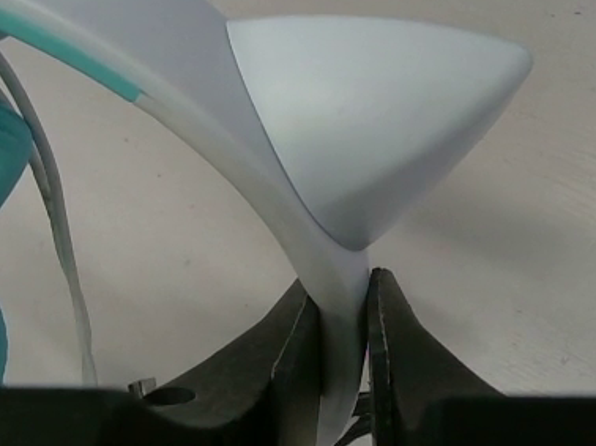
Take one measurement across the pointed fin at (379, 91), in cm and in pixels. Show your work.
True span: about 3.8 cm
Opposite edges: (307, 15), (451, 167)
Apparent span = sqrt((451 - 307)^2 + (167 - 15)^2) = 209 px
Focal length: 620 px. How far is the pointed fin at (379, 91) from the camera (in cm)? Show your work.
Distance from the camera = focal length * true span / apparent span = 620 * 3.8 / 209 = 11.3 cm
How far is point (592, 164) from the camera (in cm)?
38.2
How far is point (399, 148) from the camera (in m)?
0.106
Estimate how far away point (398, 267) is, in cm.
42.9
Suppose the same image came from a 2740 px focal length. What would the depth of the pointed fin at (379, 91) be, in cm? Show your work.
Distance from the camera = focal length * true span / apparent span = 2740 * 3.8 / 209 = 49.8 cm
